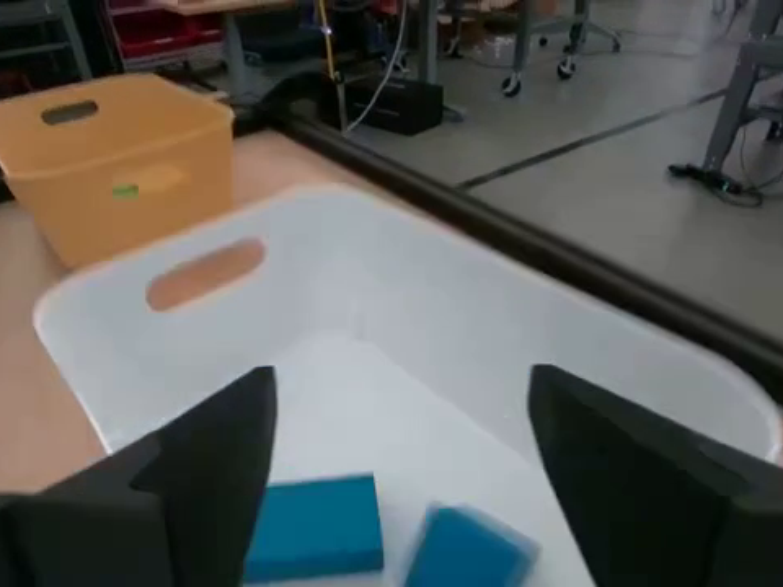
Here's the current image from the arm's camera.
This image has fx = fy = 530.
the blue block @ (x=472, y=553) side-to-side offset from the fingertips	Right: 2.9 cm.
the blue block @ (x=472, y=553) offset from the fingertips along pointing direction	3.5 cm.
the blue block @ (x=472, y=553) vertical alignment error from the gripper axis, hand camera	Down: 8.3 cm.
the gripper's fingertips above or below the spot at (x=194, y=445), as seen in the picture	Above.
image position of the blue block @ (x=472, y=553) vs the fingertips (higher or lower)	Lower.
